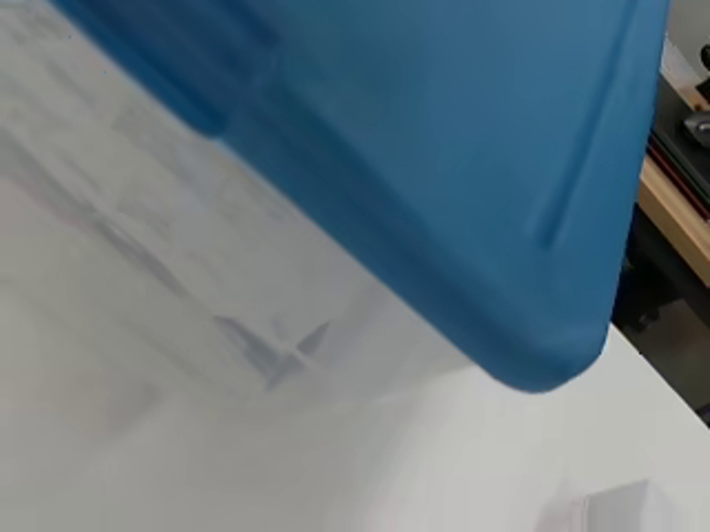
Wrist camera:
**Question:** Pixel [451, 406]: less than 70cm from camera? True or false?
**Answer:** True

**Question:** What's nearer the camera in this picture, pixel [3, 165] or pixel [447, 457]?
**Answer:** Pixel [3, 165]

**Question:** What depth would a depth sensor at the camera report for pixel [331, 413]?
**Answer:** Approx. 38.9cm

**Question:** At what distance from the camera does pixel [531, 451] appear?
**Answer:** Approx. 46.9cm

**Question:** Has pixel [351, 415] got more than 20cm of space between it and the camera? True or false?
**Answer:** True

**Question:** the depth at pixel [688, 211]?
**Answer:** Approx. 107.7cm

